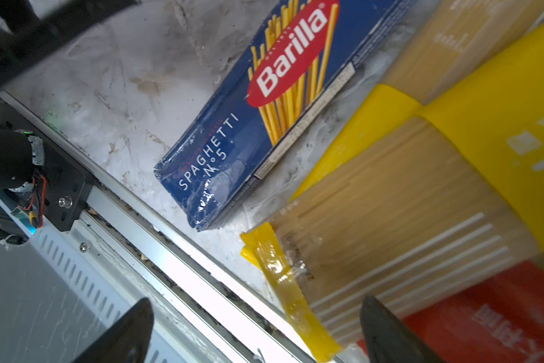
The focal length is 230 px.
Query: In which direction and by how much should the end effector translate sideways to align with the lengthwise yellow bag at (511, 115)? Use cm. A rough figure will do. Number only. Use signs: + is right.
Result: +12
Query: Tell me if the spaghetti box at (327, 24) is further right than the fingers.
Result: yes
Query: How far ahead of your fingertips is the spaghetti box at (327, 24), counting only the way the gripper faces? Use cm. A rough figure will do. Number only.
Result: 12
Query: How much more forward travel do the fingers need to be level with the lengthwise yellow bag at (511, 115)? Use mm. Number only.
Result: 47
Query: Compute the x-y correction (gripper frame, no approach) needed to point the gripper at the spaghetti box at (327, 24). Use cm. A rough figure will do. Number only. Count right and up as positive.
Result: [+5, +11]
